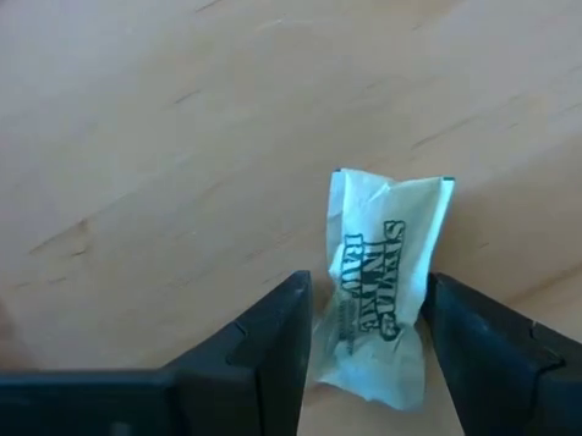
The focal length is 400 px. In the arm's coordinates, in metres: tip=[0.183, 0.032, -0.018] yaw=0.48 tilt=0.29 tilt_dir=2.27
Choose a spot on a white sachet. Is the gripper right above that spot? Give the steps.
White sachet: pixel (385, 214)
Spot straight below the gripper: (372, 289)
Error right in the picture ≈ 0.003 m
Error up in the picture ≈ 0.022 m
Picture right, in the arm's axes = (cos(yaw), sin(yaw)) = (cos(0.48), sin(0.48)) = (0.887, 0.462)
Picture up, in the arm's axes = (-sin(yaw), cos(yaw)) = (-0.462, 0.887)
Move = error right × picture right + error up × picture up = 0.003 × (0.887, 0.462) + 0.022 × (-0.462, 0.887) = (-0.008, 0.021) m
New position = tip + move = (0.183, 0.032) + (-0.008, 0.021) = (0.175, 0.053) m
Distance to move = √((-0.008)² + 0.021²) = 0.022 m
Lined up (within 0.02 m)? 0.022 ≥ 0.02, so no
